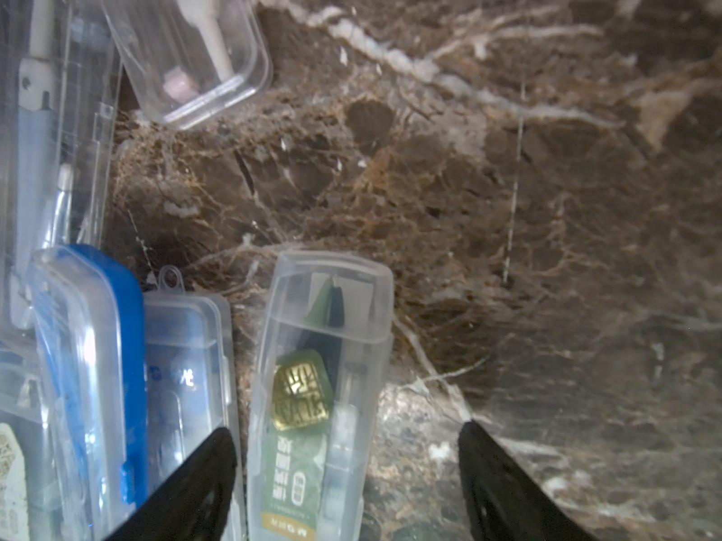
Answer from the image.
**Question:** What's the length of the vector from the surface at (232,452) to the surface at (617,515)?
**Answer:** 0.138 m

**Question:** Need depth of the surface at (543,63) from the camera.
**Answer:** 0.094 m

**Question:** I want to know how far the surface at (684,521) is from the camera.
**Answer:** 0.112 m

